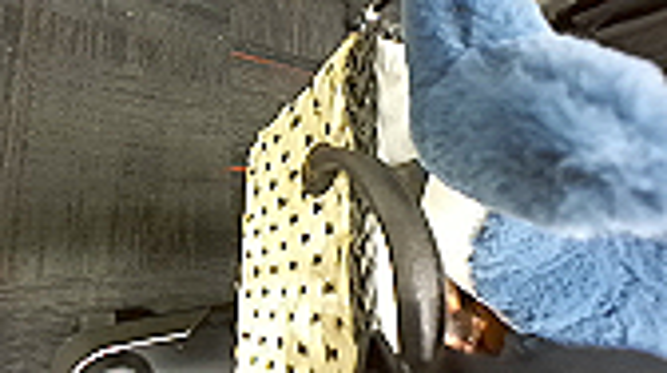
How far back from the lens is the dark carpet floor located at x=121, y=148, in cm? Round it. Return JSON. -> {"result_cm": 76}
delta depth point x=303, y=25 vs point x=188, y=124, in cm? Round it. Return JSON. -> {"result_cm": 25}
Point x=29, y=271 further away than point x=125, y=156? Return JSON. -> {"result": false}
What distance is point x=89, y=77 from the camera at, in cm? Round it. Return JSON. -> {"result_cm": 75}
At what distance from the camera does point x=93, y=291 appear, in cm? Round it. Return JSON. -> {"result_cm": 69}
